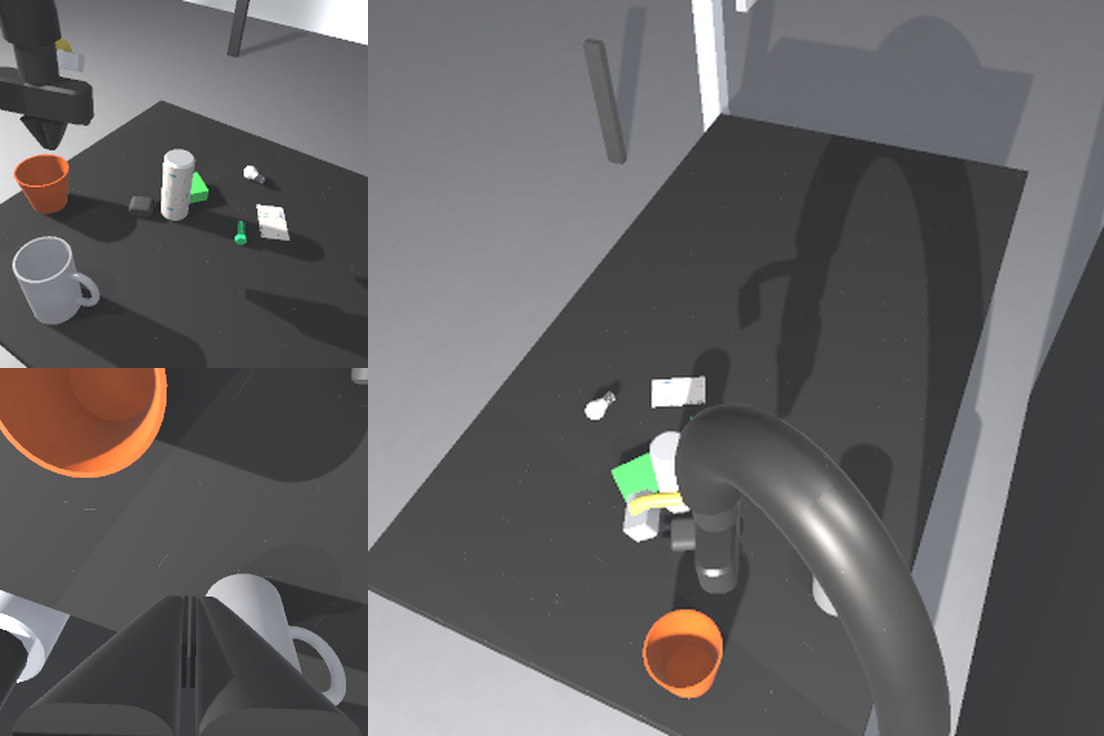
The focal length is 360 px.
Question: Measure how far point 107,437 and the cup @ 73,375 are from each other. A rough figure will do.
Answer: 5 centimetres.

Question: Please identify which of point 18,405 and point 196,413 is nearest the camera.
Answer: Point 18,405.

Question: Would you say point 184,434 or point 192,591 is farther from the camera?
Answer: Point 192,591.

